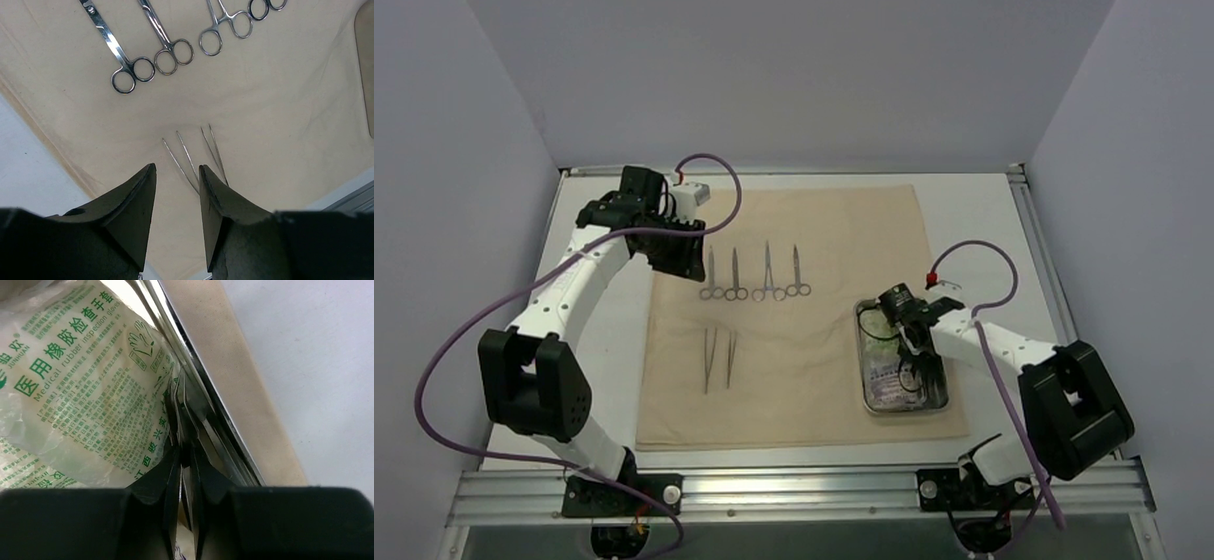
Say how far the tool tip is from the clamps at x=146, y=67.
around 16.1 centimeters
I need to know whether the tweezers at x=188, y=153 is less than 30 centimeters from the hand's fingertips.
yes
